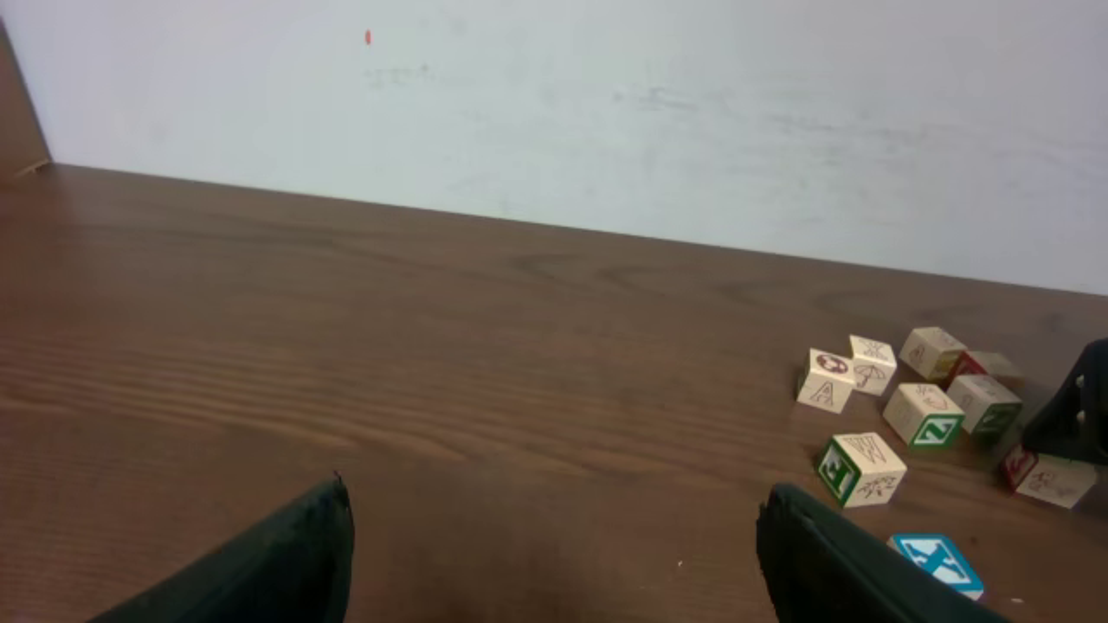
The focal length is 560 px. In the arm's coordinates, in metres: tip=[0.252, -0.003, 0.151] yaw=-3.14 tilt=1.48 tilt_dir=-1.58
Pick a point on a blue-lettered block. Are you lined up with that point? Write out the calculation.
Blue-lettered block: at (928, 551)
Spot straight below the gripper: below the image
Error right in the image ≈ 0.194 m
Error up in the image ≈ 0.104 m
Image right, in the arm's axes = (cos(yaw), sin(yaw)) = (cos(-3.14), sin(-3.14)) = (-1.000, -0.002)
Image up, in the arm's axes = (-sin(yaw), cos(yaw)) = (0.002, -1.000)
Move = error right × image right + error up × image up = 0.194 × (-1.000, -0.002) + 0.104 × (0.002, -1.000) = (-0.194, -0.104) m
New position = tip + move = (0.252, -0.003) + (-0.194, -0.104) = (0.058, -0.107) m
Distance to move = √((-0.194)² + (-0.104)²) = 0.220 m
Lined up (within 0.02 m)? 0.220 ≥ 0.02, so no
